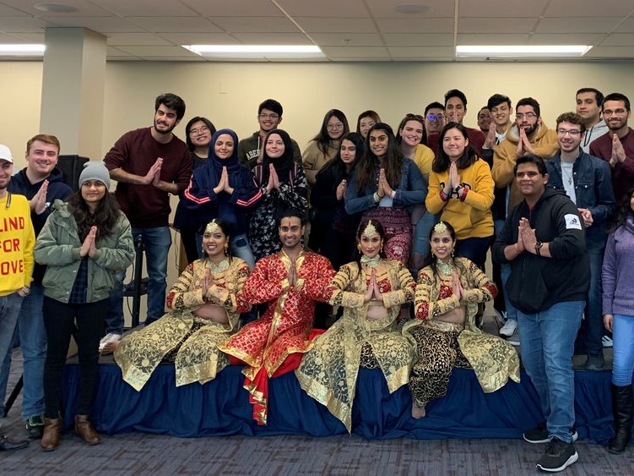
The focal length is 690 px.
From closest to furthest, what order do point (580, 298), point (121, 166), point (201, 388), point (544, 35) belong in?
point (580, 298)
point (201, 388)
point (121, 166)
point (544, 35)

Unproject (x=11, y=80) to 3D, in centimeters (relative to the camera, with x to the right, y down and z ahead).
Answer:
(-360, -185, 825)

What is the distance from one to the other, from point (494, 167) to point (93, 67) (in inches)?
167

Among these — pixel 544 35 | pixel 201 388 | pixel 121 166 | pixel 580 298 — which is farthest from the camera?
pixel 544 35

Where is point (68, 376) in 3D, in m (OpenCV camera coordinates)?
(-1.38, 0.77, 3.88)

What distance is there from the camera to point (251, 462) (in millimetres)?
3434

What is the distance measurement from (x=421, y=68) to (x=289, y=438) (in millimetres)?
5038

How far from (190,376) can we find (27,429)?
2.91 feet

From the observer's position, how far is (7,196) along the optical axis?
336cm

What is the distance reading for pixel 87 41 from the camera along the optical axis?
6.60m

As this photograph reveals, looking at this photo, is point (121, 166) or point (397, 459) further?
point (121, 166)

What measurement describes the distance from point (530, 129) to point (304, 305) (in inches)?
70.5

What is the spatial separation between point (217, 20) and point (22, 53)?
305cm

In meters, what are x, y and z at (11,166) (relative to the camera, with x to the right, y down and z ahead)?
(-1.46, -0.34, 3.35)

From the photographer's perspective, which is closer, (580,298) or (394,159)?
(580,298)

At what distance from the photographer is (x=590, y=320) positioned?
386cm

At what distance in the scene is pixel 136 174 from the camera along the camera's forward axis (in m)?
4.54

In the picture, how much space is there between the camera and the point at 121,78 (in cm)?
801

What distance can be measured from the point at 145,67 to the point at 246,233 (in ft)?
14.1

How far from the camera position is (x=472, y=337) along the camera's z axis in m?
3.83

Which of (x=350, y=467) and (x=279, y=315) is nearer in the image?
(x=350, y=467)

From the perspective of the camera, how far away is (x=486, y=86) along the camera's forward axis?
7.50 m

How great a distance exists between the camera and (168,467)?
132 inches
